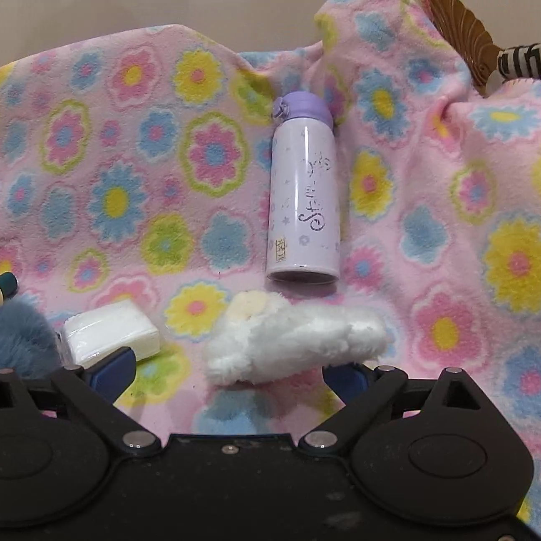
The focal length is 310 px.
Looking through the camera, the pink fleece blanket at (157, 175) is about 283 millimetres away.
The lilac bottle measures 61 millimetres across.
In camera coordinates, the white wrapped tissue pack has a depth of 187 millimetres.
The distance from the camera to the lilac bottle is 246 millimetres.
